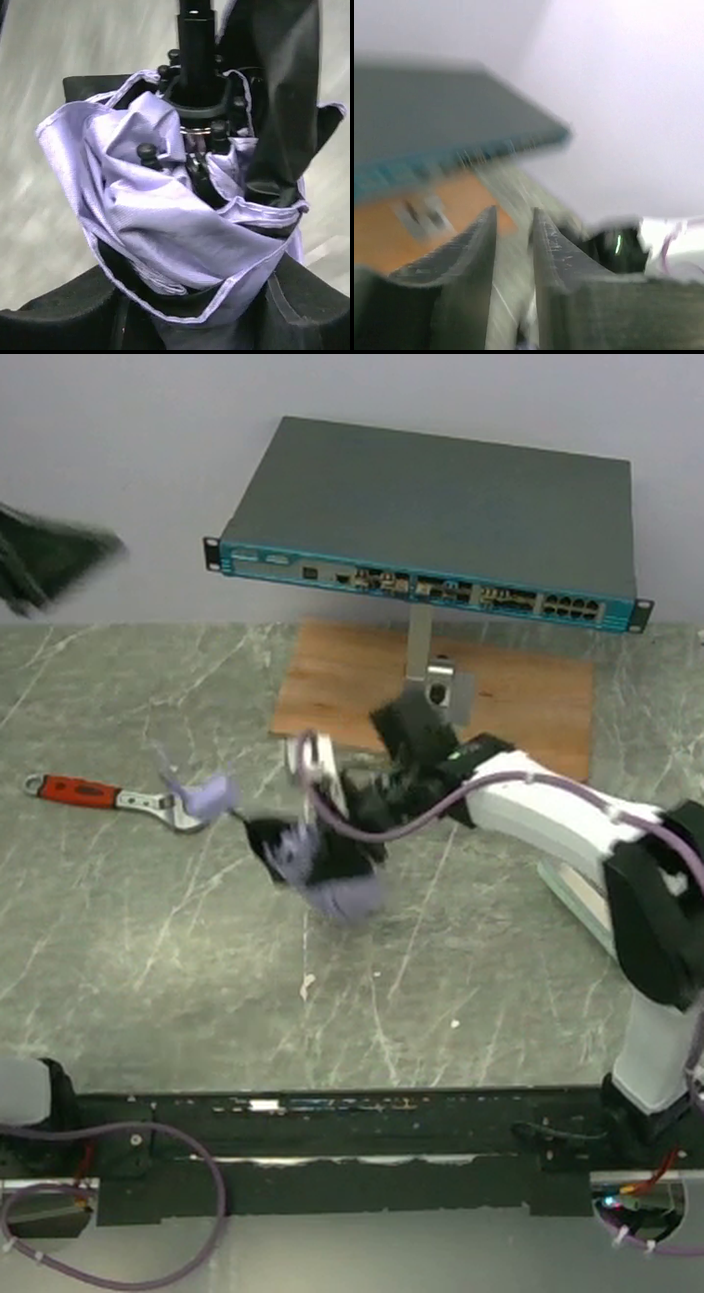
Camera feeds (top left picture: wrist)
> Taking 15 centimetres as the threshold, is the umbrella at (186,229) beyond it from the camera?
No.
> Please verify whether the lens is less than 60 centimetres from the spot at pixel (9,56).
Yes.
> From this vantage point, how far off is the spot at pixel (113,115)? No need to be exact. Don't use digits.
Nine centimetres.
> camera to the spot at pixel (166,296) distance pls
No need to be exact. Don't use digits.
Nine centimetres.
